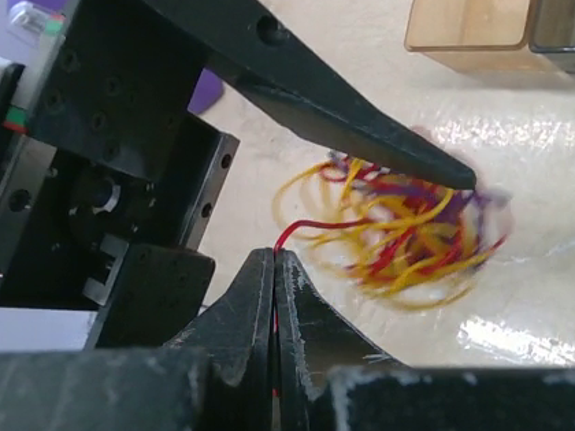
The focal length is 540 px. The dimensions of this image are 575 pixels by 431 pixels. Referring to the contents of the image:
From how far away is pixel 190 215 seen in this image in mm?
199

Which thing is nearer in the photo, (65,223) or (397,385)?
(397,385)

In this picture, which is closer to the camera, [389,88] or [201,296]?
[201,296]

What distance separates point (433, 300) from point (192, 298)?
249 mm

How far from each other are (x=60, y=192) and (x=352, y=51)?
1.169ft

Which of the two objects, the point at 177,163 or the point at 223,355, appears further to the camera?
the point at 177,163

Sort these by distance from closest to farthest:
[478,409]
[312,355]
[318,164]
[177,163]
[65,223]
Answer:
[478,409] < [312,355] < [65,223] < [177,163] < [318,164]

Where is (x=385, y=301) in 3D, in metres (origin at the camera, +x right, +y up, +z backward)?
(0.077, -0.067, -0.426)

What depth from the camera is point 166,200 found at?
0.20 meters

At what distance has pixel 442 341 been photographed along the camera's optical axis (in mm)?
393

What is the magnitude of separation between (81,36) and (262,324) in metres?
0.08

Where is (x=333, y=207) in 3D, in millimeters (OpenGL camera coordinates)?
(39, 7, -463)

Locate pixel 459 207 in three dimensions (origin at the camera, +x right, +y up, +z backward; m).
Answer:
(0.122, 0.006, -0.384)

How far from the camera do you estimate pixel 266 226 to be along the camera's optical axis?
51.5 cm

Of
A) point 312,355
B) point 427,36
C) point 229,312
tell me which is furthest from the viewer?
point 427,36

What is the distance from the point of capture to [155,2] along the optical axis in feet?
0.40

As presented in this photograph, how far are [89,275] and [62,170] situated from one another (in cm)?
3.7

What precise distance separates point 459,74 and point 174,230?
28.2 cm

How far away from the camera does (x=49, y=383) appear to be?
3.3 cm

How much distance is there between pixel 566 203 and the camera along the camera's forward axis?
344 mm

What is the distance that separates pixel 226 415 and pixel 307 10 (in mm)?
497

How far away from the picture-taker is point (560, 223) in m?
0.35

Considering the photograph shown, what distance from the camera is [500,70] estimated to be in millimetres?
375
